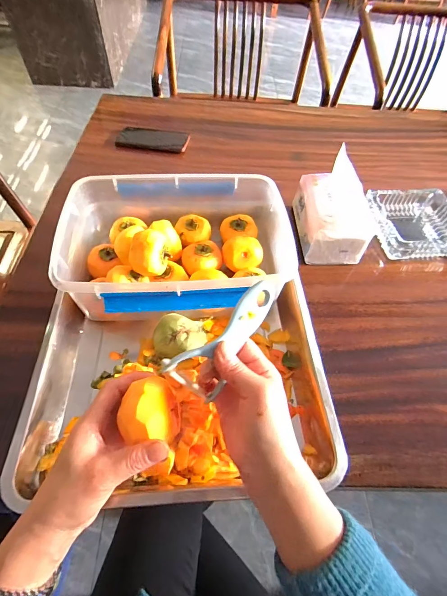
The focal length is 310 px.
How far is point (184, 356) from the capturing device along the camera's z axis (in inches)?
10.39

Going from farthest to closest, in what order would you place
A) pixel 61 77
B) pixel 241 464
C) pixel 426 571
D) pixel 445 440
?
1. pixel 61 77
2. pixel 426 571
3. pixel 445 440
4. pixel 241 464

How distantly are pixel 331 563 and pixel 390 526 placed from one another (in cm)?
98.5

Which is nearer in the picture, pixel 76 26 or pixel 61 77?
pixel 76 26

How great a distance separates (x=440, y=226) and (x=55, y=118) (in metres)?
2.538

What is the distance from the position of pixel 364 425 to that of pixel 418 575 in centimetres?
86.3

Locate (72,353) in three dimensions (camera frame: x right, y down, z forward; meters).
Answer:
(-0.201, 0.074, 0.419)

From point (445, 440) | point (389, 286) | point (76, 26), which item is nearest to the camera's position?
point (445, 440)

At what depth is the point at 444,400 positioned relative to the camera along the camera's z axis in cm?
42.9

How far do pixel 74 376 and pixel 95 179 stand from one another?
28.6 cm

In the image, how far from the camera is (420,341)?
1.550 feet

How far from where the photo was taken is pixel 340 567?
232 millimetres

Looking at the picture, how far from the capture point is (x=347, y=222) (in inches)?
19.15

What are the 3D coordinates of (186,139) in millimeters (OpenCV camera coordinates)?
(-86, -371, 738)

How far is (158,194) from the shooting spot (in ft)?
1.683

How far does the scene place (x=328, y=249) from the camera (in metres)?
0.517

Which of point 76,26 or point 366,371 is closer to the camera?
point 366,371

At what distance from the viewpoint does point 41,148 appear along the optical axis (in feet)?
7.479

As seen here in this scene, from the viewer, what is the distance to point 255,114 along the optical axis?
0.841 m

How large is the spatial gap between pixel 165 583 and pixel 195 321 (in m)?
0.369

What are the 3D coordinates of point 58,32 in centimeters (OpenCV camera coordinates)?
(-107.7, -173.4, 205.5)

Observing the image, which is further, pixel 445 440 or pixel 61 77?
pixel 61 77

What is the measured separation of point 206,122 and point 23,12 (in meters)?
2.123
